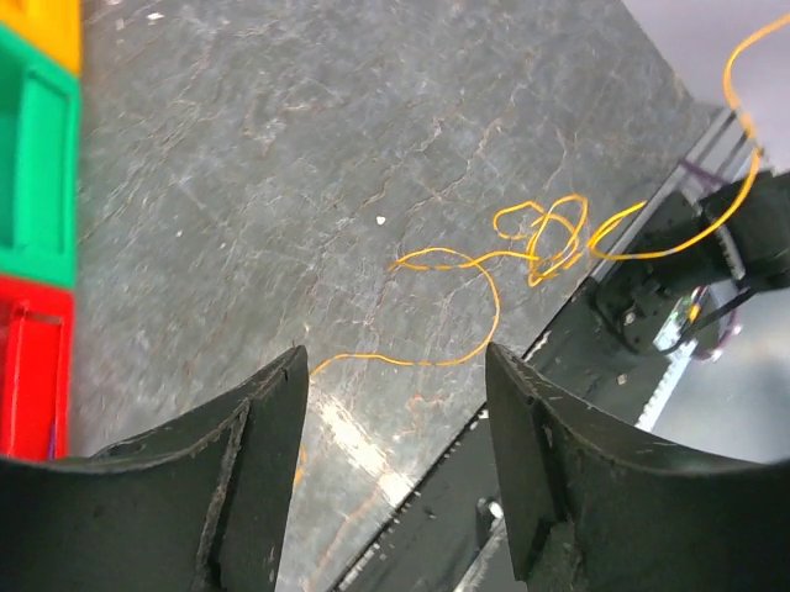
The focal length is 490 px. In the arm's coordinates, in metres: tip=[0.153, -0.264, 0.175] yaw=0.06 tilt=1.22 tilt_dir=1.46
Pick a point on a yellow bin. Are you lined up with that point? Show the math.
Yellow bin: pixel (47, 24)
Spot straight below the gripper: (288, 406)
Error right in the picture ≈ -0.146 m
Error up in the picture ≈ 0.185 m
Picture right, in the arm's axes = (cos(yaw), sin(yaw)) = (cos(0.06), sin(0.06)) = (0.998, 0.060)
Picture up, in the arm's axes = (-sin(yaw), cos(yaw)) = (-0.060, 0.998)
Move = error right × picture right + error up × picture up = -0.146 × (0.998, 0.060) + 0.185 × (-0.060, 0.998) = (-0.157, 0.176) m
New position = tip + move = (0.153, -0.264) + (-0.157, 0.176) = (-0.004, -0.088) m
Length of the move = √((-0.157)² + 0.176²) = 0.236 m
Lined up (within 0.02 m)? 0.236 ≥ 0.02, so no
